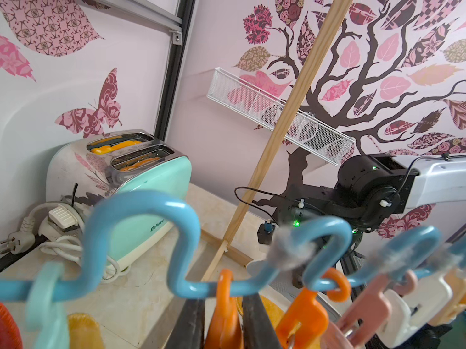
The camera is separated from the orange clothespin at pixel x=224, y=346 by 7.4 cm.
